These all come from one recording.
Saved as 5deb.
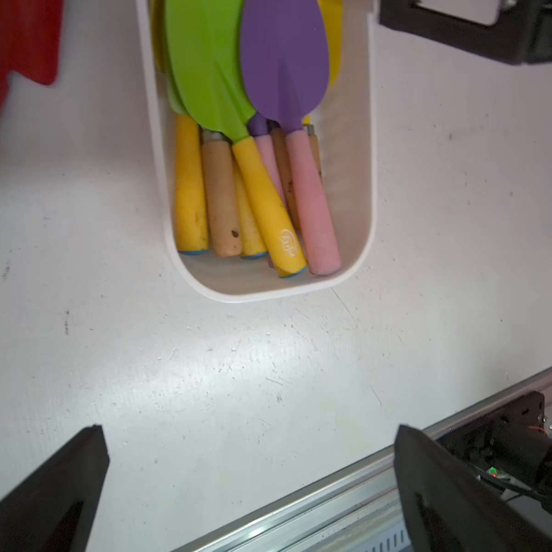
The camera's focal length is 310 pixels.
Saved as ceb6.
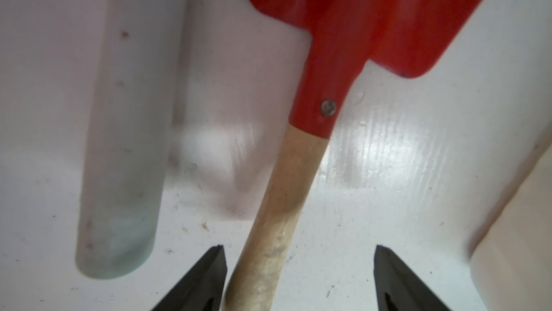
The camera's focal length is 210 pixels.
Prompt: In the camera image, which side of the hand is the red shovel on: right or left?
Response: Right.

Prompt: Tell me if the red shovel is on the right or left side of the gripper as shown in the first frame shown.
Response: Left.

